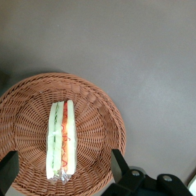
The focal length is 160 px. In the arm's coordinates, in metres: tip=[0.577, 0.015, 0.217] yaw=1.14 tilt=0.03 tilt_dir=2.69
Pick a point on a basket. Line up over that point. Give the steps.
Basket: at (16, 118)
Spot straight below the gripper: (80, 111)
Error right in the image ≈ -0.149 m
Error up in the image ≈ -0.017 m
Image right, in the arm's axes = (cos(yaw), sin(yaw)) = (cos(1.14), sin(1.14)) = (0.418, 0.909)
Image up, in the arm's axes = (-sin(yaw), cos(yaw)) = (-0.909, 0.418)
Move = error right * image right + error up * image up = -0.149 * (0.418, 0.909) + (-0.017) * (-0.909, 0.418) = (-0.047, -0.143) m
Target = tip + move = (0.577, 0.015) + (-0.047, -0.143) = (0.530, -0.128) m
Distance to move = sqrt((-0.047)^2 + (-0.143)^2) = 0.151 m
Lined up before moving (within 0.02 m)? 0.151 >= 0.02, so no
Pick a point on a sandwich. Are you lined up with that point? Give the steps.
Sandwich: at (61, 138)
Spot straight below the gripper: (80, 111)
Error right in the image ≈ -0.034 m
Error up in the image ≈ -0.036 m
Image right, in the arm's axes = (cos(yaw), sin(yaw)) = (cos(1.14), sin(1.14)) = (0.418, 0.909)
Image up, in the arm's axes = (-sin(yaw), cos(yaw)) = (-0.909, 0.418)
Move = error right * image right + error up * image up = -0.034 * (0.418, 0.909) + (-0.036) * (-0.909, 0.418) = (0.019, -0.046) m
Target = tip + move = (0.577, 0.015) + (0.019, -0.046) = (0.596, -0.031) m
Distance to move = sqrt(0.019^2 + (-0.046)^2) = 0.050 m
Lined up (within 0.02 m)? 0.050 >= 0.02, so no
